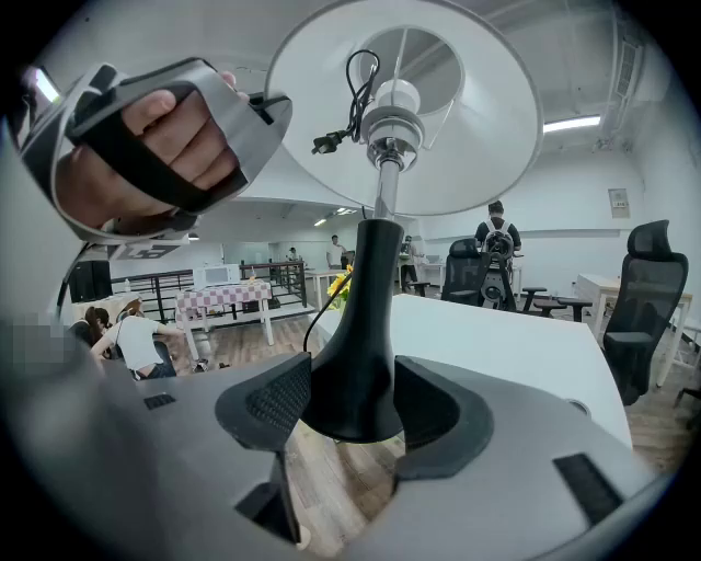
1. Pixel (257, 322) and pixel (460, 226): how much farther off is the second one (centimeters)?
~90.9 cm
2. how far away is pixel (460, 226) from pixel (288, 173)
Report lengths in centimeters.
~394.6 cm
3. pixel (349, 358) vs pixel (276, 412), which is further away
pixel (349, 358)
